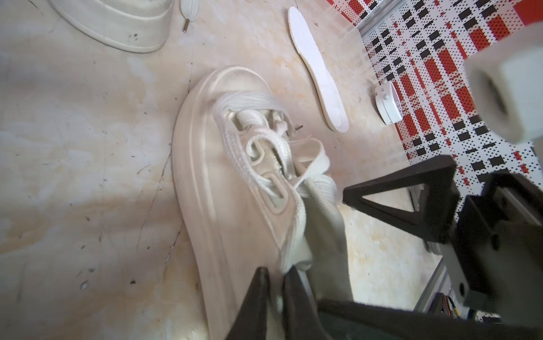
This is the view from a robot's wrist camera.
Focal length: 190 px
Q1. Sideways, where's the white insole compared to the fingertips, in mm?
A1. 51 mm to the right

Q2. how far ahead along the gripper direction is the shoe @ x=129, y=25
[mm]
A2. About 105 mm

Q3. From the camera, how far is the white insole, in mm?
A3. About 360 mm

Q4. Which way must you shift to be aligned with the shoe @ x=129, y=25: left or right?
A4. Left

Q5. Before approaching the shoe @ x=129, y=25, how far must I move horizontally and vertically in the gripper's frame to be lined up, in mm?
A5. 106 mm to the left, then 112 mm up

